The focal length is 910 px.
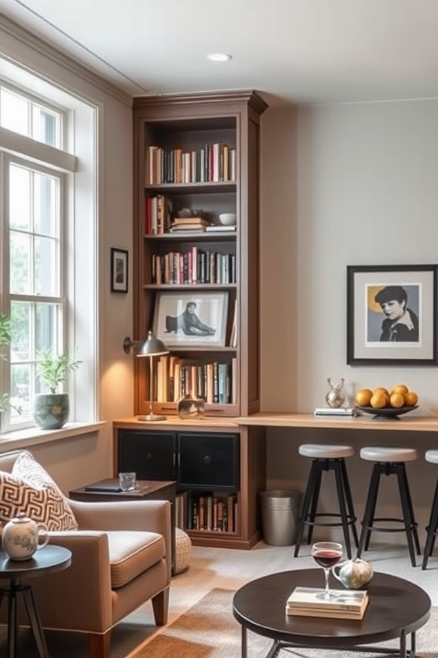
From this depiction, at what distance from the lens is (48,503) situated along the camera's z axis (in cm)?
370

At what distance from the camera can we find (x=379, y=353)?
5.81 metres

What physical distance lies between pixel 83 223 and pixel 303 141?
1.62m

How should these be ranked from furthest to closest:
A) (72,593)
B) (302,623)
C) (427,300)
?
(427,300)
(72,593)
(302,623)

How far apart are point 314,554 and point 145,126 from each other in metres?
3.53

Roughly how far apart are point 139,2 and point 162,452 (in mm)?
2626

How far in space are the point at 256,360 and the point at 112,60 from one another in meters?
2.08

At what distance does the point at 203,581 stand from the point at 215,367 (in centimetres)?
150

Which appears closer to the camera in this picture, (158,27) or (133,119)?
(158,27)

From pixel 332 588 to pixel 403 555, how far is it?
227 centimetres

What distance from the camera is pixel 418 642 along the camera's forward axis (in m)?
3.75

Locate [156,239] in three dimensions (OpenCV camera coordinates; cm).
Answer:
(-41, -58, 603)

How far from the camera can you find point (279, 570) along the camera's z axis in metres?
5.03

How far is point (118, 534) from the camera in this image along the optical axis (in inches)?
156

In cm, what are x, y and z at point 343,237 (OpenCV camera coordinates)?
(80, -59, 593)

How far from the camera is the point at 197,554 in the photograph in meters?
5.44

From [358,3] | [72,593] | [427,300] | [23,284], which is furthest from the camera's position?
[427,300]

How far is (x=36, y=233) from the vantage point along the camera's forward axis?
5005 millimetres

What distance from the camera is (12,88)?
474cm

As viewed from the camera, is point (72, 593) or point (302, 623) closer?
point (302, 623)

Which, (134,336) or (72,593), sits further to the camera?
(134,336)

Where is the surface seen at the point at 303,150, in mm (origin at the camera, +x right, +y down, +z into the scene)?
(554, -1162, 6010)

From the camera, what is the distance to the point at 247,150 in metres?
5.70
